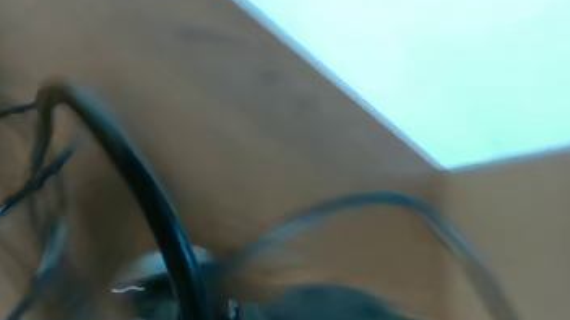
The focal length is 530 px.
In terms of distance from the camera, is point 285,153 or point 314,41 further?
point 314,41

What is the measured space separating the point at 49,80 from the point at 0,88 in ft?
0.152

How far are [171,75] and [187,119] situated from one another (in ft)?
0.165

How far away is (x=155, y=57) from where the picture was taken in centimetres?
54.0

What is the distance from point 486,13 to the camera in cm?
71.1

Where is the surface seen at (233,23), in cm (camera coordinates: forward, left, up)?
(66.2, 6.7, 17.3)

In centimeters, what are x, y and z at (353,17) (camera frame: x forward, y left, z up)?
(72.0, -8.9, 19.2)

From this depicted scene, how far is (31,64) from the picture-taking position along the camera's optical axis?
420 mm

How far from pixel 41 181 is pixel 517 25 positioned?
0.626m

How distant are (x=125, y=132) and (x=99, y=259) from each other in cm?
12.3

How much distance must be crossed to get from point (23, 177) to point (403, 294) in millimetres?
663

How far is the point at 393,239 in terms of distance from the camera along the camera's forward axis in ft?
2.965

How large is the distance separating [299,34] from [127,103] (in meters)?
0.331

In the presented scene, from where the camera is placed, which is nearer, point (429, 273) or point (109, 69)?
point (109, 69)

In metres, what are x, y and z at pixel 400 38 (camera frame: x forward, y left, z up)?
(0.758, -0.157, 0.170)

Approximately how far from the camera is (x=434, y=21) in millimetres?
726

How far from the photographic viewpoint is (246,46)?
0.676 m

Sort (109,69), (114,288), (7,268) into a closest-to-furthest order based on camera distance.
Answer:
(7,268), (114,288), (109,69)

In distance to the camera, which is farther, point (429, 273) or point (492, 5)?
point (429, 273)

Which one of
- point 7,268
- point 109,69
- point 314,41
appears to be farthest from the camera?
point 314,41

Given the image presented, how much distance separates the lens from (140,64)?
1.709 feet

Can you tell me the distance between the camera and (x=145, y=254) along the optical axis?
48.1cm

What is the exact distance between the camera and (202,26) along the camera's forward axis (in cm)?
61.2
